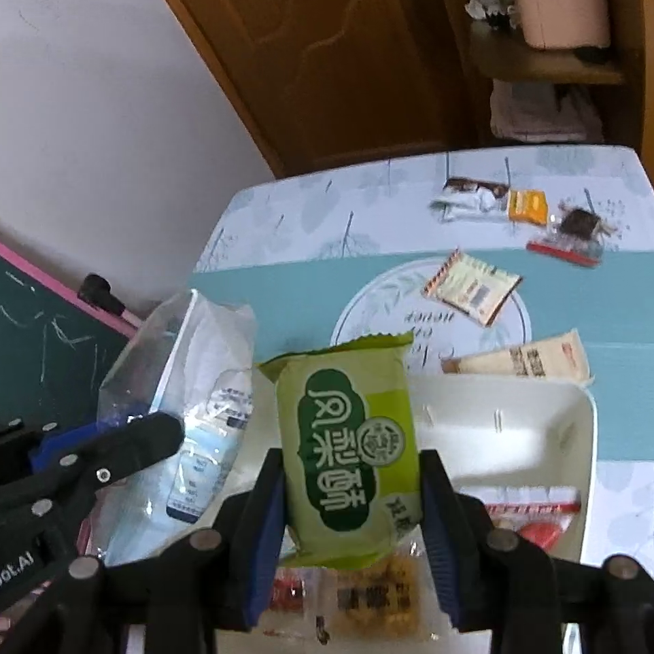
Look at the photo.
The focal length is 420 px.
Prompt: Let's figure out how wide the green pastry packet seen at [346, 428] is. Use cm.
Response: 3.7 cm

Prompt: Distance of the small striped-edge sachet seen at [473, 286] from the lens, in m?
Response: 0.399 m

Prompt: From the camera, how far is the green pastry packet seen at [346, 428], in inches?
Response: 4.4 in

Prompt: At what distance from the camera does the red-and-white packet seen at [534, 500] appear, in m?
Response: 0.241 m

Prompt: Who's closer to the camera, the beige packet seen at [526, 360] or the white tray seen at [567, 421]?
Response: the white tray

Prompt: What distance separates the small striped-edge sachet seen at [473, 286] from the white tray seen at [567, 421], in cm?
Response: 17.4 cm

